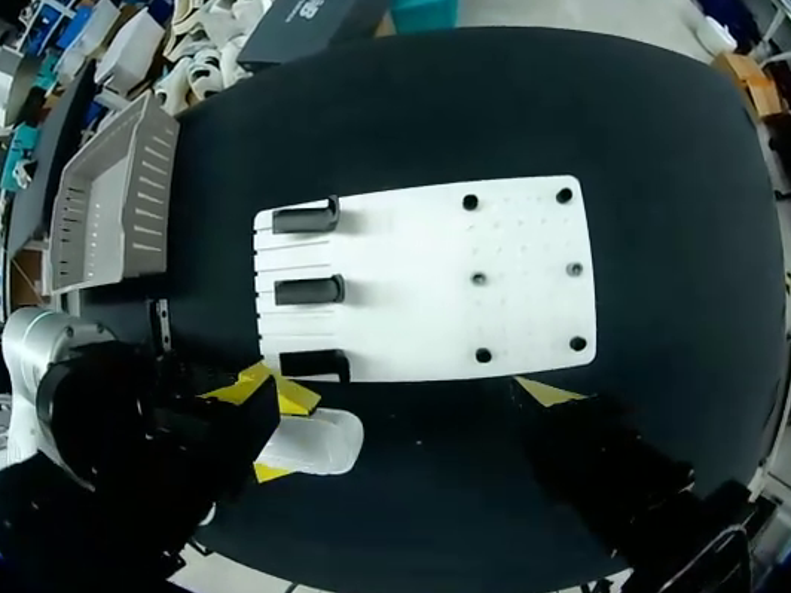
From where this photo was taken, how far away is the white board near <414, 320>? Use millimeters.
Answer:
247 millimeters
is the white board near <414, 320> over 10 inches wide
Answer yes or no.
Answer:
no
